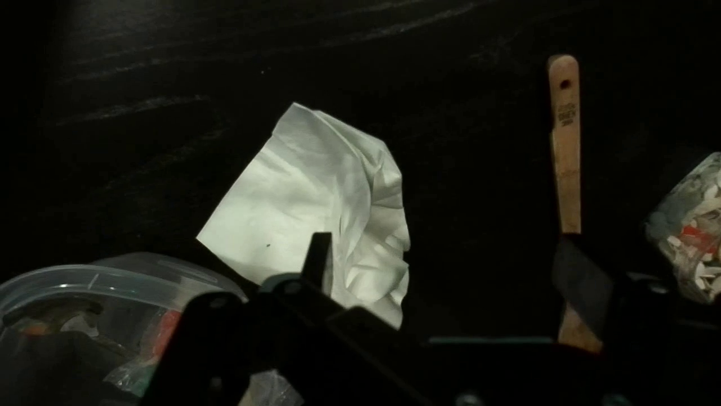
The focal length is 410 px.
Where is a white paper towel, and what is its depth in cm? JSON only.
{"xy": [319, 182], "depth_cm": 27.8}
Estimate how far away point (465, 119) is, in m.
0.295
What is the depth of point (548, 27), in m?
0.283
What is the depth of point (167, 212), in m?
0.280
